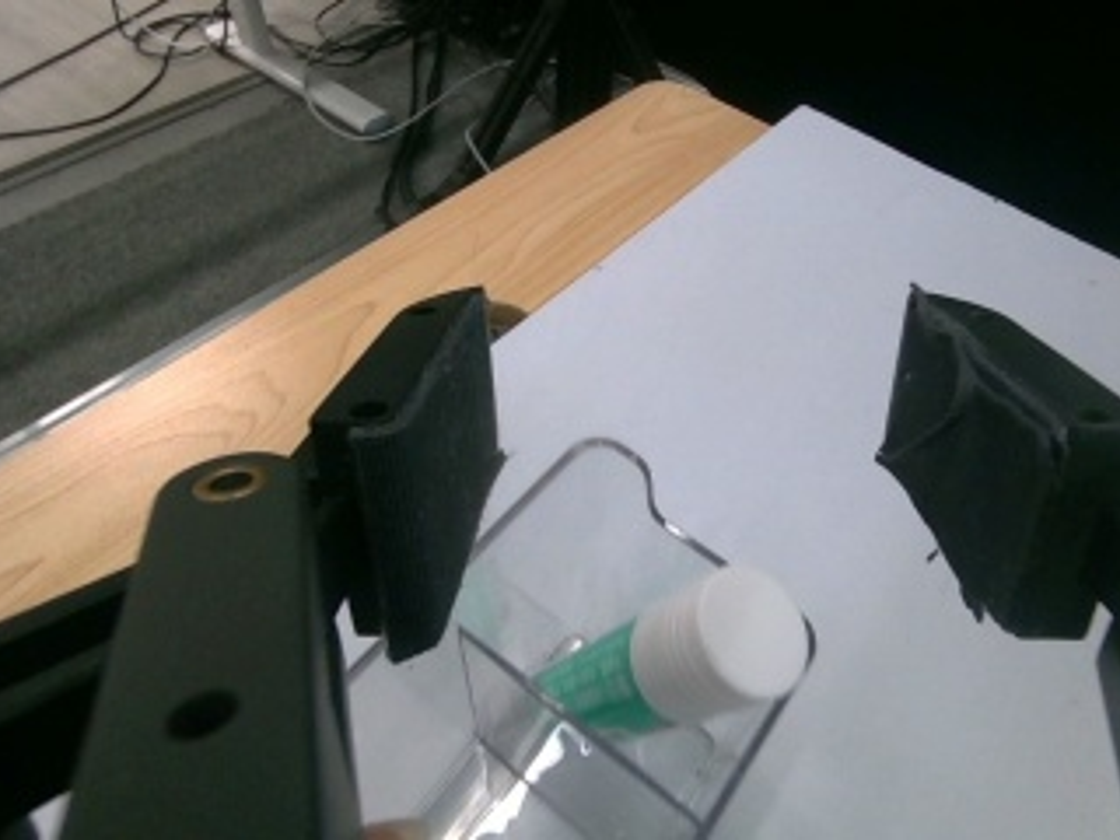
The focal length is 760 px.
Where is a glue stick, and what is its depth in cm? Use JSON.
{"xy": [708, 656], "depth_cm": 13.5}
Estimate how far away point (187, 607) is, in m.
0.060
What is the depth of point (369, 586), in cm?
8.5
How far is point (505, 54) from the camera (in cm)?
162.2
